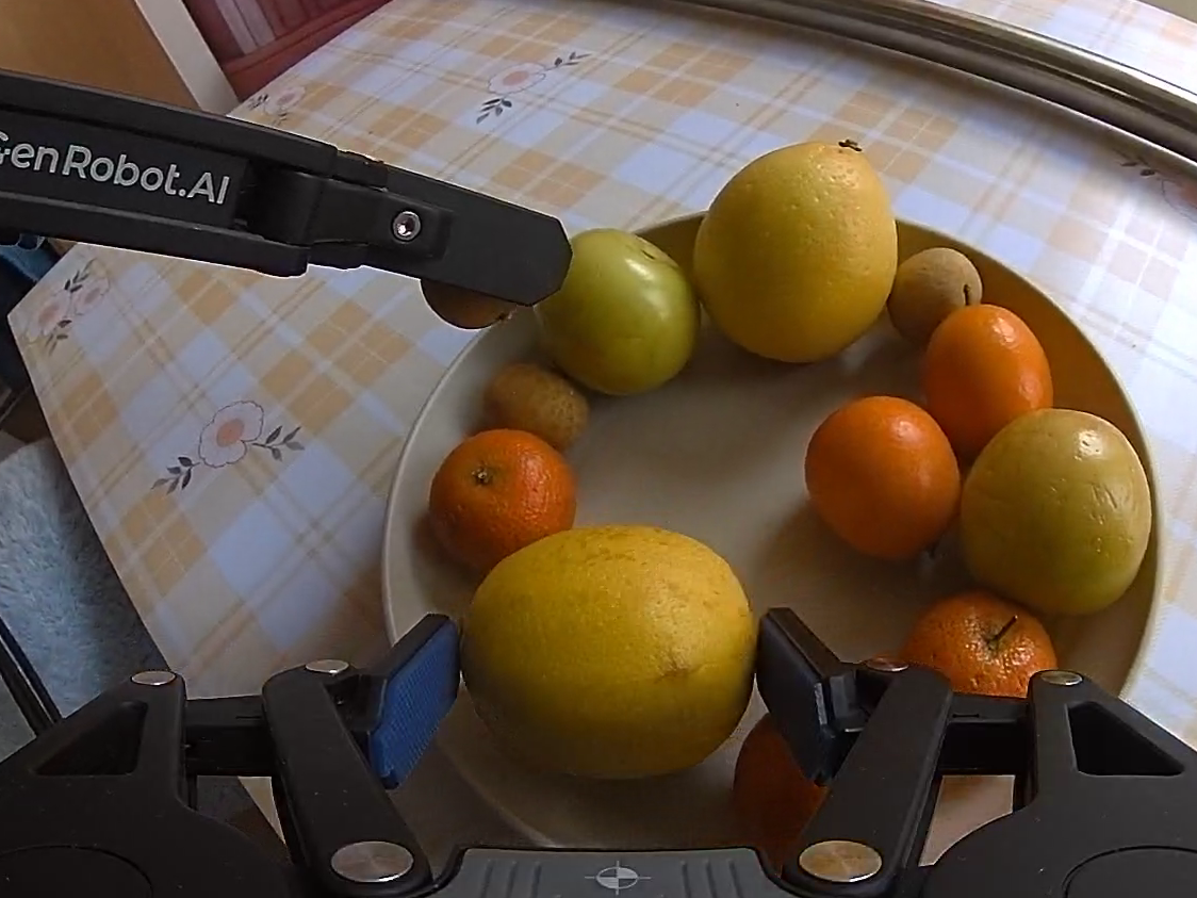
To get the large yellow fruit at (605,641) to the tangerine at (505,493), which way does it have to go in the frame: down or up?
=> up
Which way does the lemon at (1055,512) need to move, left or right, to be horizontally centred in the photo?
=> left
Look at the large yellow fruit at (605,641). Is the tangerine closer to the camera than that, or farther?
=> farther
Is the large yellow fruit at (605,641) too wide for fingers limited to a 7.8 cm opening?
=> no
Direction check: does moving the large yellow fruit at (605,641) to the lemon mean going left or right in the image?
=> right
From the camera's view, to reach the tangerine, which way must the lemon travel horizontally?
=> left
